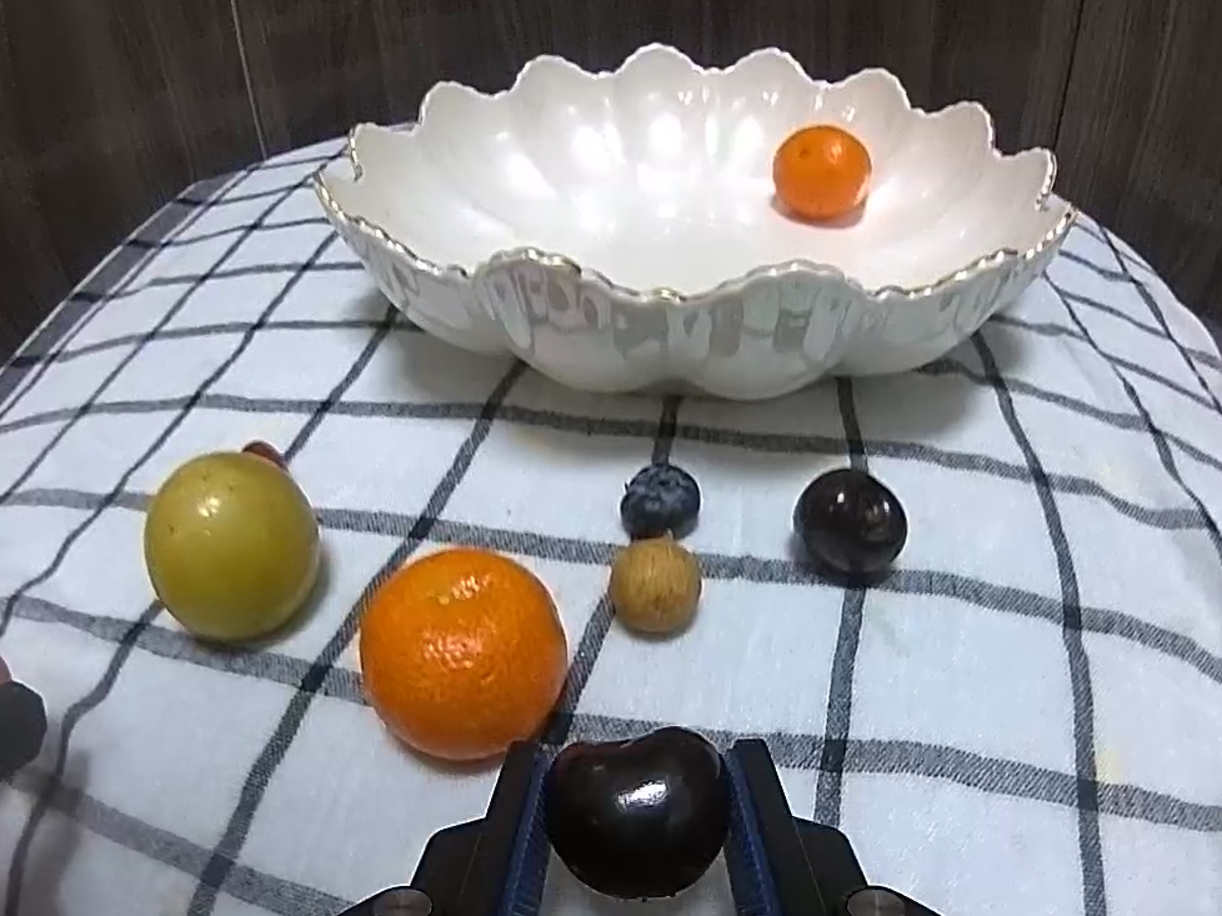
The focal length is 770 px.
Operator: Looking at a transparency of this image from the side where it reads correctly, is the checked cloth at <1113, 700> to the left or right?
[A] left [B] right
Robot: [B]
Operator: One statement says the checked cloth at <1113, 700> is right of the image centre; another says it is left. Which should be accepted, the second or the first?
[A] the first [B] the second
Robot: [A]
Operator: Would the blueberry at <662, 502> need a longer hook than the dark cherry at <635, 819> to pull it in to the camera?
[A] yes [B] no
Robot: [A]
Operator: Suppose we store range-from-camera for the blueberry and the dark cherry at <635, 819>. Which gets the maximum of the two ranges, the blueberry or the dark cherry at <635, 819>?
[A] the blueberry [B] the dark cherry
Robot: [A]
